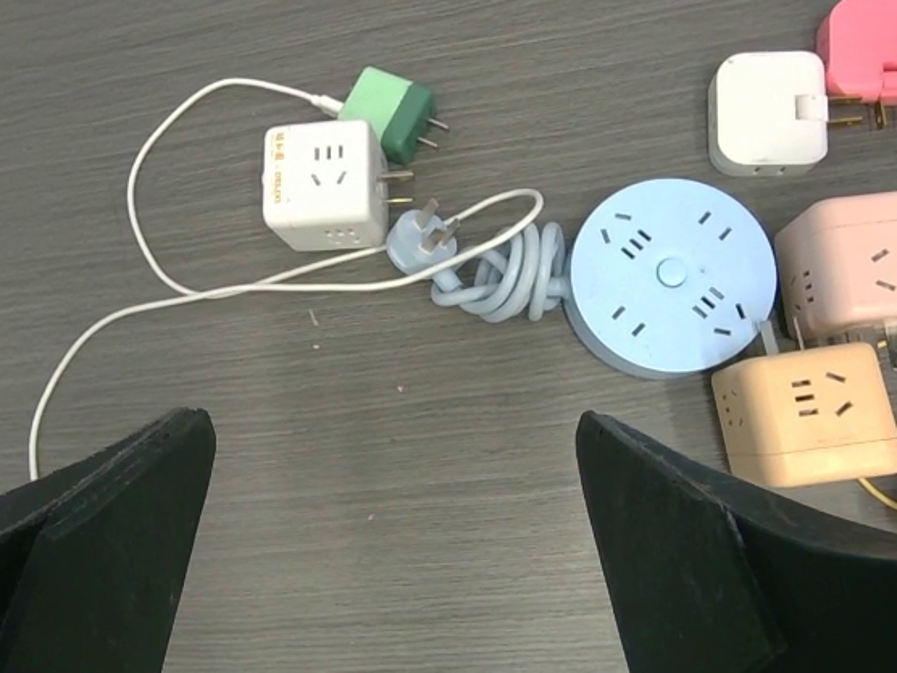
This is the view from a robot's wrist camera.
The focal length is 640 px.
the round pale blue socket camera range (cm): 31.3
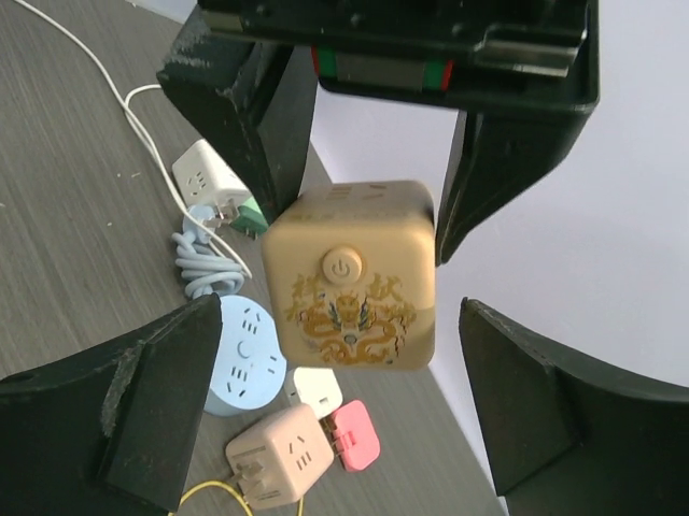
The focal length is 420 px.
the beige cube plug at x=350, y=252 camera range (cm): 12.8
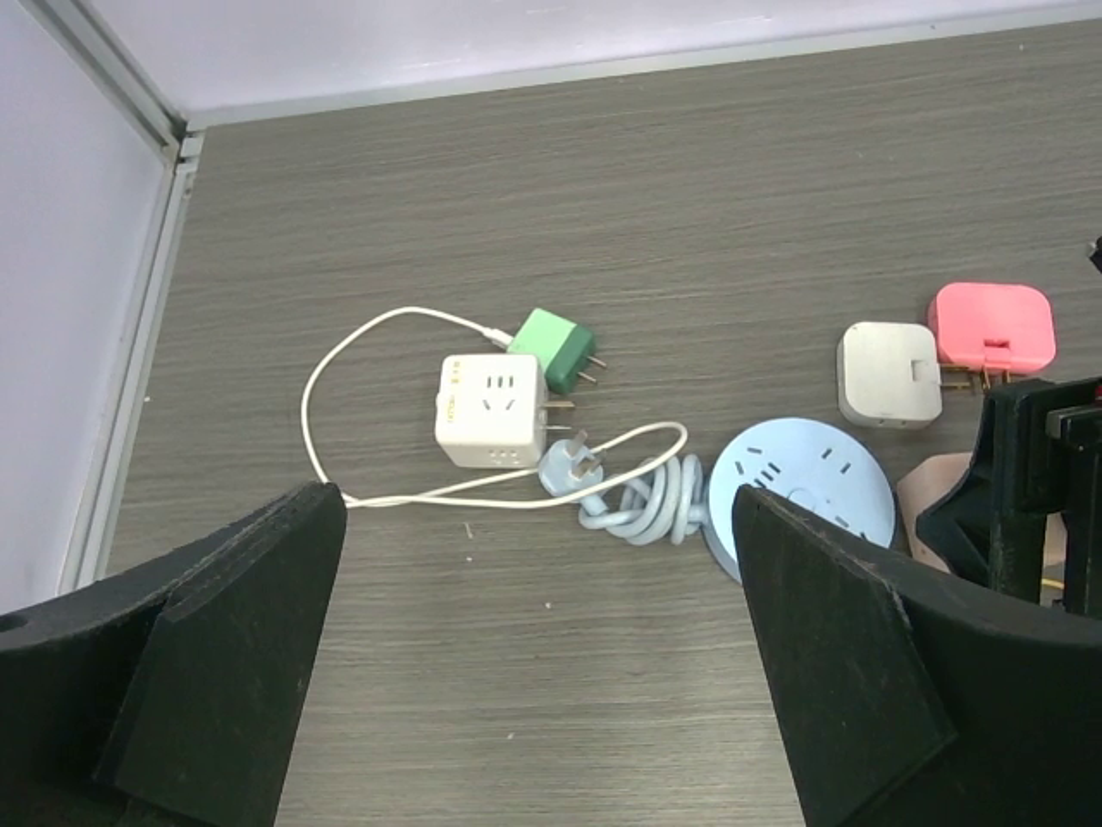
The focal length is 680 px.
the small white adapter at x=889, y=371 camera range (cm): 40.5
